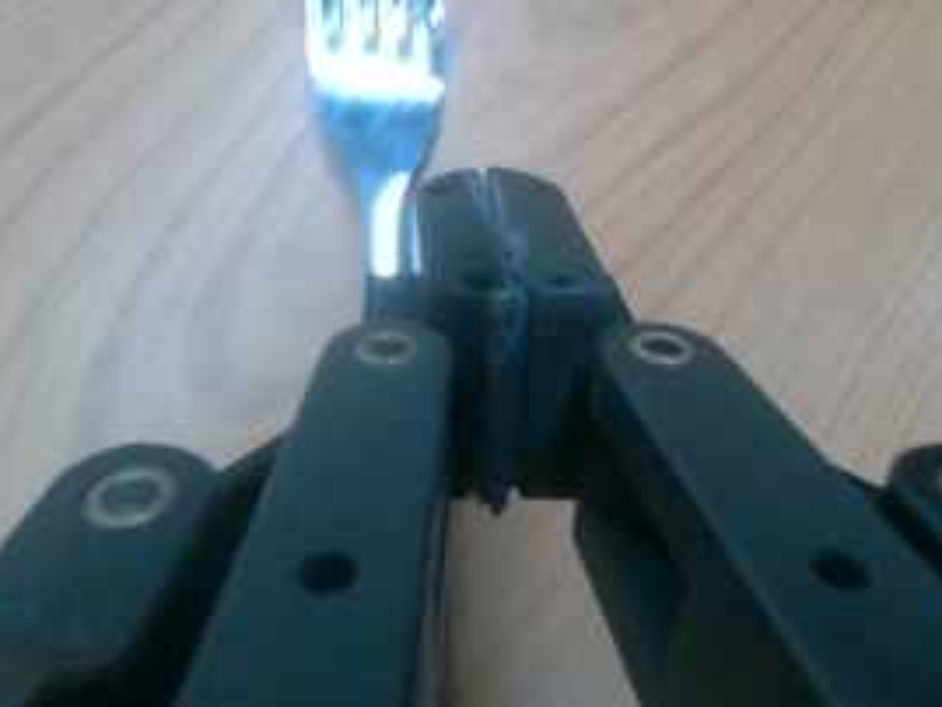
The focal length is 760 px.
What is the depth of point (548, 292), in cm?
8.3
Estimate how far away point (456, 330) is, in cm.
8.7
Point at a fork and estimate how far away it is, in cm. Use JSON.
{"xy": [376, 61], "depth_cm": 13.5}
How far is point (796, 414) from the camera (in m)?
0.14
